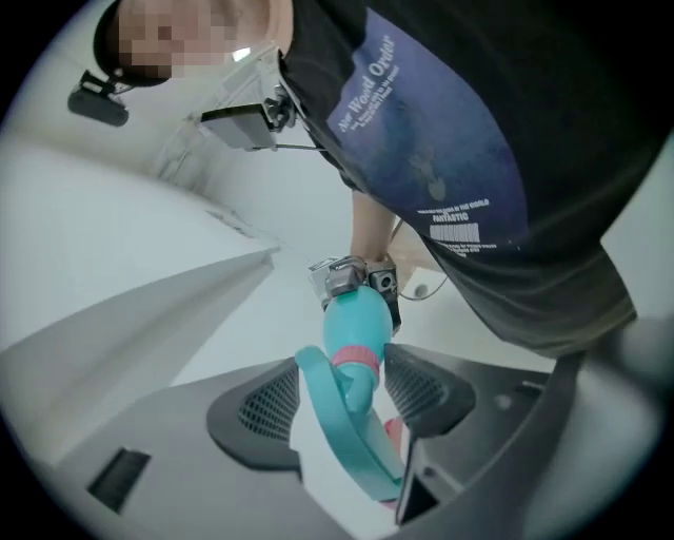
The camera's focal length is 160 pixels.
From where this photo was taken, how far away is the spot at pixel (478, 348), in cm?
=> Depth: 28.5 cm.
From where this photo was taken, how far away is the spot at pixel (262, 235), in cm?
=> Depth: 195.4 cm.
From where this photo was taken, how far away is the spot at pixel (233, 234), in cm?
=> Depth: 110.1 cm.
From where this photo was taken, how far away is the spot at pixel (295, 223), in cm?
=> Depth: 217.9 cm.
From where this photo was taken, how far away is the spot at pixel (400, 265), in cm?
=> Depth: 201.2 cm.
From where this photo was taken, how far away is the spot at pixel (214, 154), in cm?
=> Depth: 168.1 cm.
